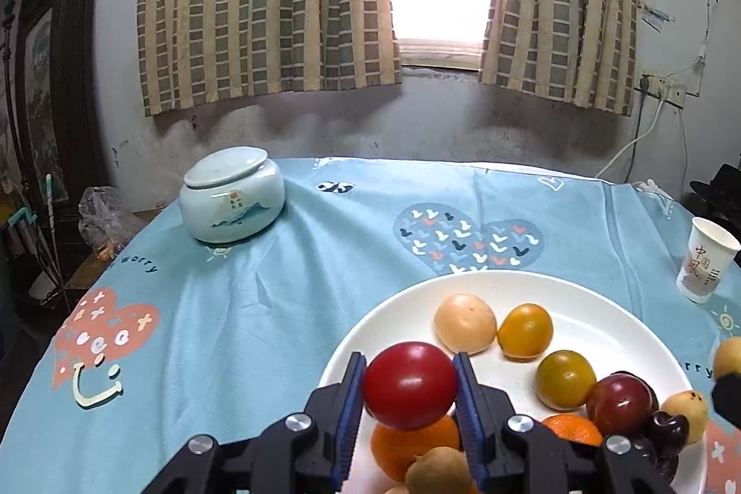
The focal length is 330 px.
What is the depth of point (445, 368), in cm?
10.5
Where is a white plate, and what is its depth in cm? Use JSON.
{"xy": [633, 343], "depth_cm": 21.3}
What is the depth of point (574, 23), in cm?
54.8
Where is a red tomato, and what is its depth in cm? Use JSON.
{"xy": [409, 390], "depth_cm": 9.8}
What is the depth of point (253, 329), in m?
0.25
